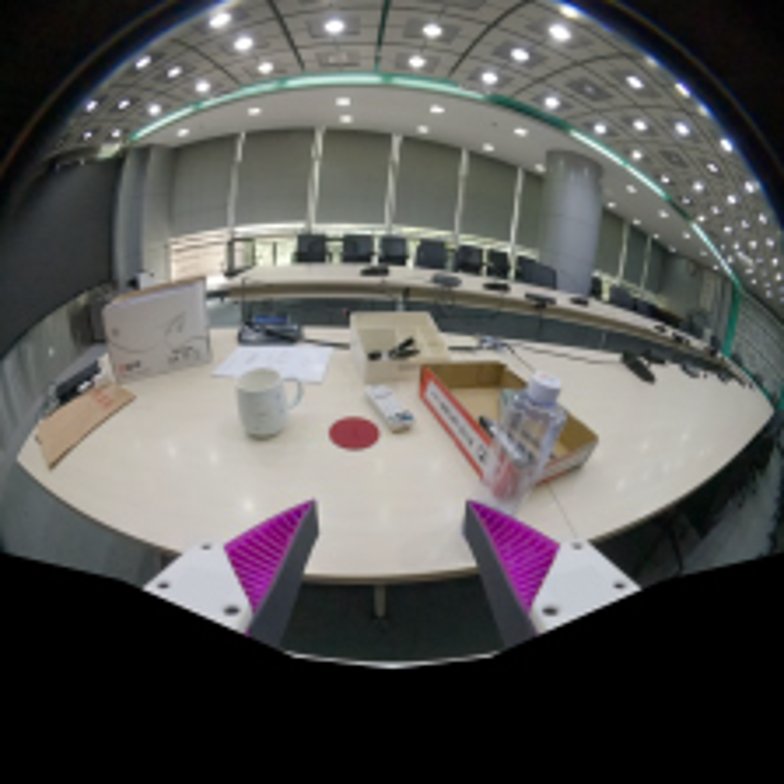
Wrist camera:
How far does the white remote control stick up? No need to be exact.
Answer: 3cm
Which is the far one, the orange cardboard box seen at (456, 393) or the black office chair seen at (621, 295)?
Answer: the black office chair
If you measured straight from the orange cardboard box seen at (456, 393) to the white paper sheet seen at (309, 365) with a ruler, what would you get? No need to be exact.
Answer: 37cm
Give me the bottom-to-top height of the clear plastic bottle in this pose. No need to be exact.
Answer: 24cm
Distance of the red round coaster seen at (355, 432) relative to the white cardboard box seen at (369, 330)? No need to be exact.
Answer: 30cm
